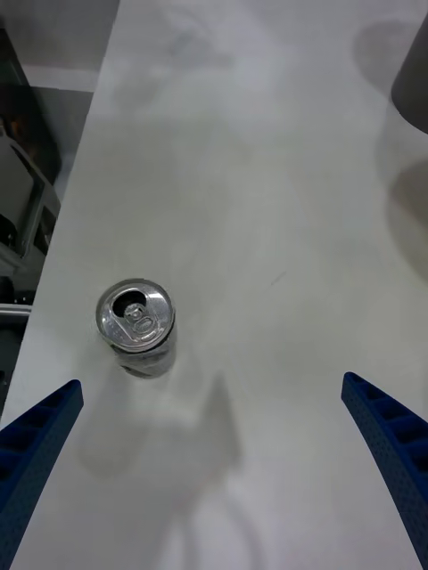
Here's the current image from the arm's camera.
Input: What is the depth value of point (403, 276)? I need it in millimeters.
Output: Approximately 376 mm.
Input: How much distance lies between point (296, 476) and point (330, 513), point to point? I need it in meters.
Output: 0.037 m
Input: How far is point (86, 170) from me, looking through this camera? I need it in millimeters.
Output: Roughly 399 mm.
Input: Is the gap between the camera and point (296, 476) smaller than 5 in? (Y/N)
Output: N.
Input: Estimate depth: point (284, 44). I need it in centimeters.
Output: Around 53.6 cm.
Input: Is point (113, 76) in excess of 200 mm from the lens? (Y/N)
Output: Y.
